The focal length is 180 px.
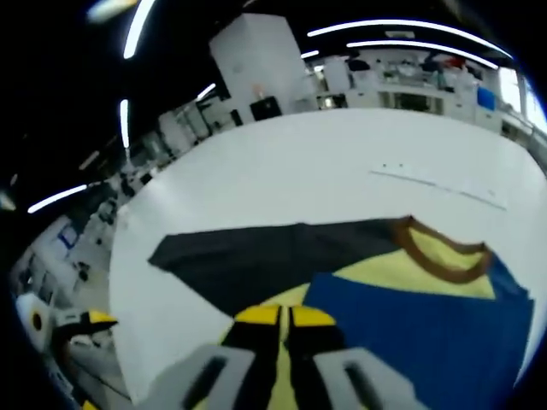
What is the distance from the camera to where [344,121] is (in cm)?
57.5

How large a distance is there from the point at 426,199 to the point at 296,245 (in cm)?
20.9

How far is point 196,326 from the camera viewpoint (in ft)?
0.58

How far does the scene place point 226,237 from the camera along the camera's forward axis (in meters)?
0.28

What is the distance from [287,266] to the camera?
20.4 centimetres

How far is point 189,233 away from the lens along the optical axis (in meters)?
0.34

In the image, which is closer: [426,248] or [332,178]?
[426,248]

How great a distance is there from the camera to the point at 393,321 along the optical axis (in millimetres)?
116

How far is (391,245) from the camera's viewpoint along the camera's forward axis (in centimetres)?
17.2

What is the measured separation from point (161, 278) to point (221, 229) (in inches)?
5.89

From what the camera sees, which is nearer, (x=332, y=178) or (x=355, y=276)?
(x=355, y=276)

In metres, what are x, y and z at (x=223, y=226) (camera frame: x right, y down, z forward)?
(-0.103, 0.009, 0.310)

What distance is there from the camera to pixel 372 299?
0.14 metres

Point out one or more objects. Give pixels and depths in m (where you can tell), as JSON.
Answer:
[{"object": "dark sleeve", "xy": [264, 256], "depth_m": 0.227}, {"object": "brown collar", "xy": [436, 256]}, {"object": "thin white strip", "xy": [439, 185]}, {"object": "blue sleeve", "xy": [427, 337]}]

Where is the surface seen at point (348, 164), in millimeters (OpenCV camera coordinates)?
(137, -116, 333)

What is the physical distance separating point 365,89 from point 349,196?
82.15 inches

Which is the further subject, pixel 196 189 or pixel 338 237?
pixel 196 189

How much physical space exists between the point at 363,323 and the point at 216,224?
0.952ft
